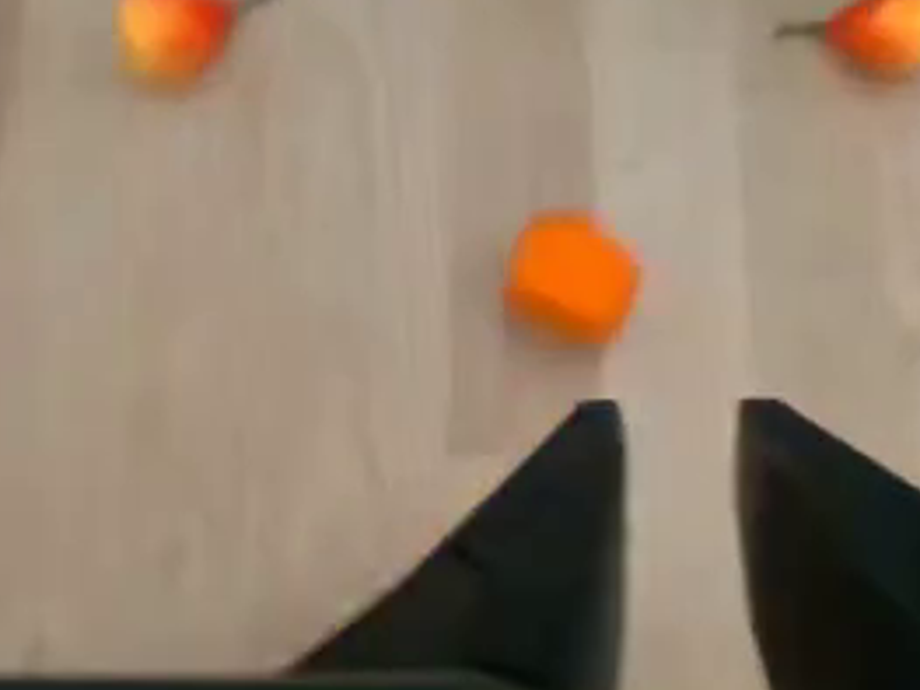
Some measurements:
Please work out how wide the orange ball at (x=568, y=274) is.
4 centimeters, roughly.
